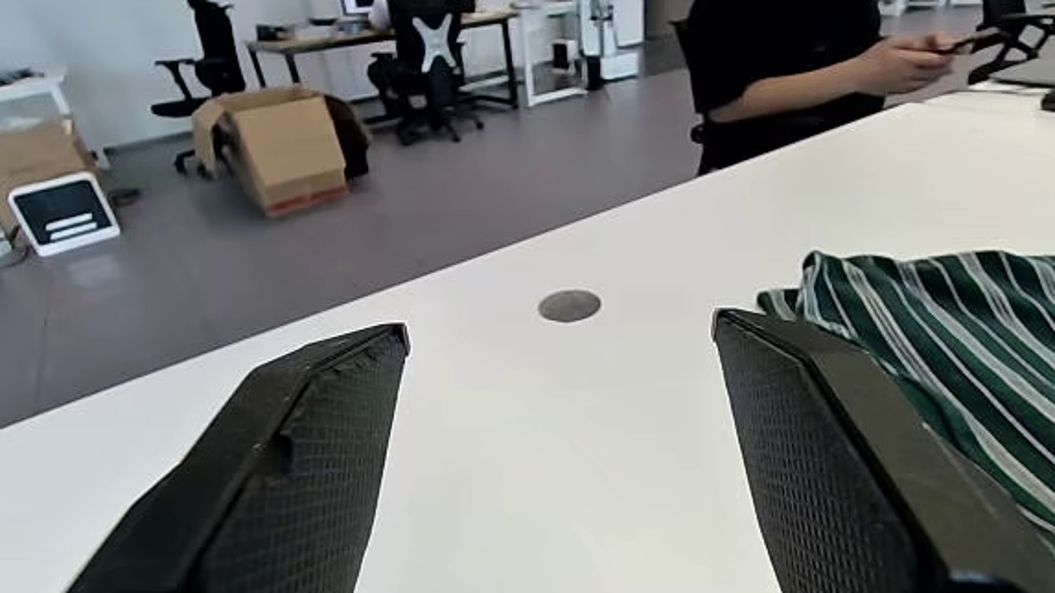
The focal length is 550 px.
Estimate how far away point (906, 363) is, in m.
0.334
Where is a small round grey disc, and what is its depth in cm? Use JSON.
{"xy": [569, 304], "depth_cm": 47.5}
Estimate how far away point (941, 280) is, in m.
0.391
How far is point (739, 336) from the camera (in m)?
0.089
